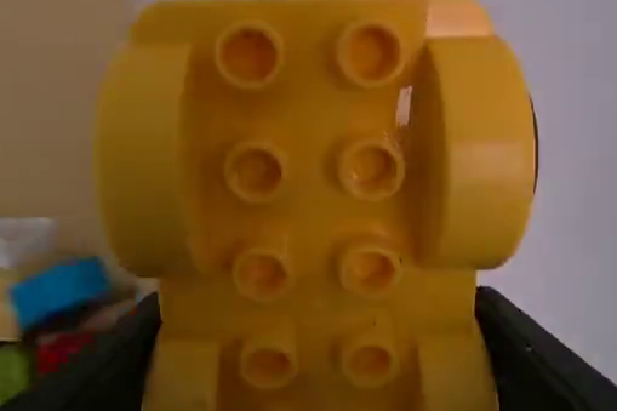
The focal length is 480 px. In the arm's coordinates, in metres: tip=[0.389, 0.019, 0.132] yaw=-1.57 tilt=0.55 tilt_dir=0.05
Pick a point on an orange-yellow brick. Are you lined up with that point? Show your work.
Orange-yellow brick: at (314, 227)
Going straight down, the gripper lands at: (323, 315)
Error right in the picture ≈ 0.000 m
Error up in the picture ≈ 0.019 m
Picture right, in the arm's axes = (cos(yaw), sin(yaw)) = (cos(-1.57), sin(-1.57)) = (0.001, -1.000)
Picture up, in the arm's axes = (-sin(yaw), cos(yaw)) = (1.000, 0.001)
Move = error right × picture right + error up × picture up = 0.000 × (0.001, -1.000) + 0.019 × (1.000, 0.001) = (0.019, 0.000) m
New position = tip + move = (0.389, 0.019) + (0.019, 0.000) = (0.408, 0.019) m
Distance to move = √(0.019² + 0.000²) = 0.019 m
Lined up (within 0.02 m)? 0.019 < 0.02, so yes
